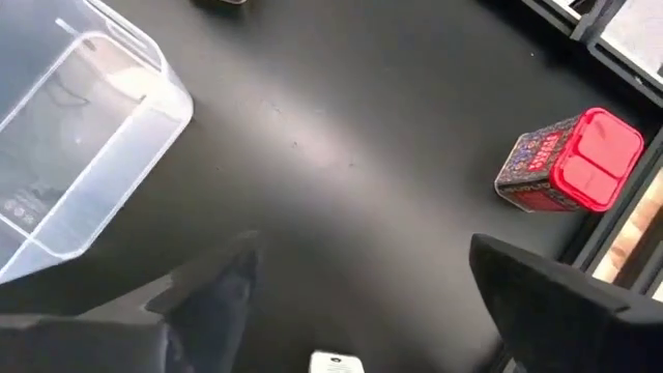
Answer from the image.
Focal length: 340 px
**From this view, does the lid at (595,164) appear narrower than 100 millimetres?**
yes

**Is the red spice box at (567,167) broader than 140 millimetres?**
no

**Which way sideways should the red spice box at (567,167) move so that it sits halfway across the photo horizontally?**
left

